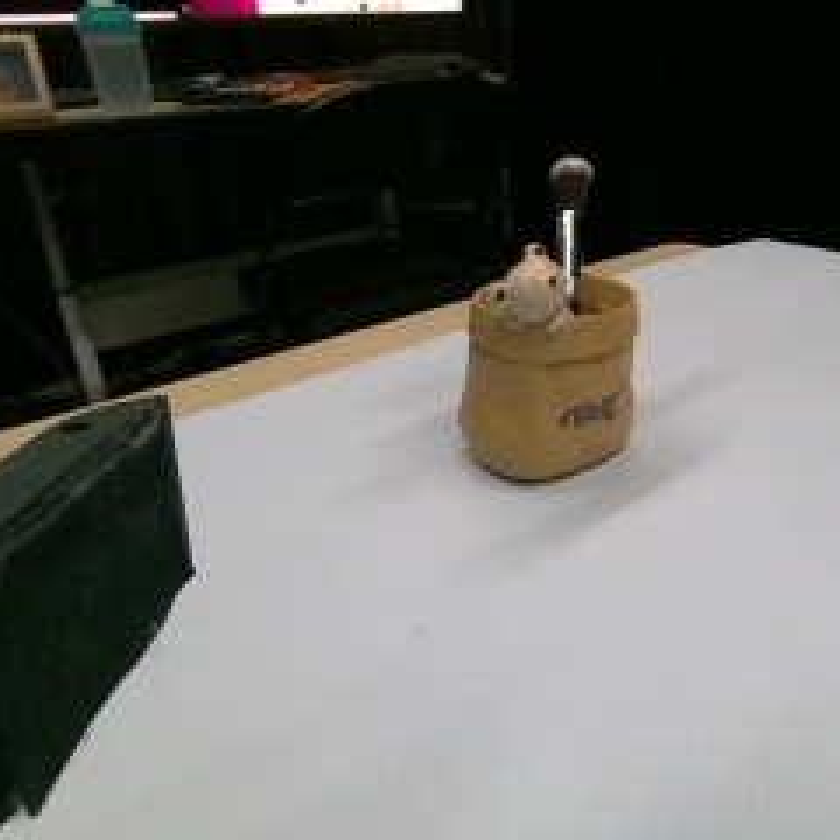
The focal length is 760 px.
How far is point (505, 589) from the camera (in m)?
0.28
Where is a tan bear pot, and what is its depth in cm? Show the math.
Location: (547, 407)
Endpoints: (467, 376), (631, 376)
Span in pixels = 631 - 467 = 164 px
Actual span: about 7.5 cm
Depth = focal length * actual span / span in pixels = 760 * 7.5 / 164 = 34.8 cm
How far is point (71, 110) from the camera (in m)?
1.23
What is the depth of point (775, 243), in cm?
71.3
